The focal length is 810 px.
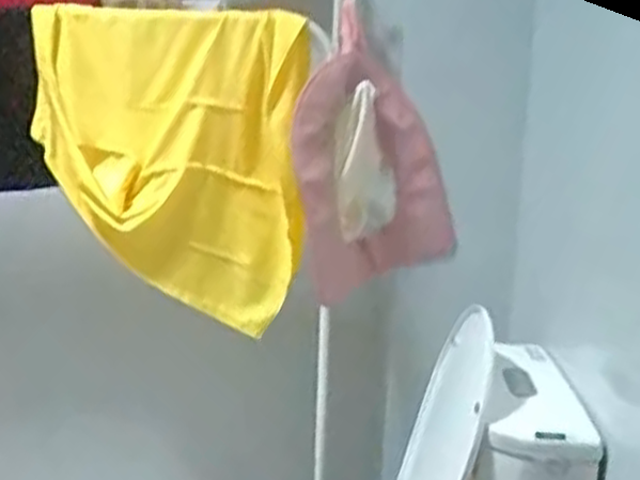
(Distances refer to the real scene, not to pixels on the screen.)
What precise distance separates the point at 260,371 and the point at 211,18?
0.79 m

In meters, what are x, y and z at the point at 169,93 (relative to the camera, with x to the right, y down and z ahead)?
(-0.266, -0.258, 1.449)

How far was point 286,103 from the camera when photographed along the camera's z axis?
4.645 feet

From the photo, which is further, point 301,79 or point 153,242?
point 153,242

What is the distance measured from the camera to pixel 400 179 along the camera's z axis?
1.52 m

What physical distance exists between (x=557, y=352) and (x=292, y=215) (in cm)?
52.3

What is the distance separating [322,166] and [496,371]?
18.83 inches

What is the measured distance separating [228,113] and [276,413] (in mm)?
699

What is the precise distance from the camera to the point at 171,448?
2014mm

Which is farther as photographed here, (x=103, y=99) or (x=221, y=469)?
(x=221, y=469)

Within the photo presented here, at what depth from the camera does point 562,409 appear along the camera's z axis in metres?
1.25

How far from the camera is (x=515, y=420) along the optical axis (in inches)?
52.54

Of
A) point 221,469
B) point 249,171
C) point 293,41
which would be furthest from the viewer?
point 221,469

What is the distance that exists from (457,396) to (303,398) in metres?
0.43

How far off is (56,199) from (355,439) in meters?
1.07

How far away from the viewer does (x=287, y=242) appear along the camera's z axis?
1520 millimetres

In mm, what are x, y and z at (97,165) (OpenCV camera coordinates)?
(-399, -134, 1472)

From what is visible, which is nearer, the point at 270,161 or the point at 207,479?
the point at 270,161

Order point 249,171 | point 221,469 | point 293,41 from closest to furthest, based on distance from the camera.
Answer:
1. point 293,41
2. point 249,171
3. point 221,469

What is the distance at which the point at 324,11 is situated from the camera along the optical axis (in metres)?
1.49

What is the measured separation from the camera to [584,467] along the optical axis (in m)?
1.07

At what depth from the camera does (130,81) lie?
146.6 cm

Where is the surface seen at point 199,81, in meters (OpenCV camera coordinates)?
(-0.211, -0.277, 1.436)
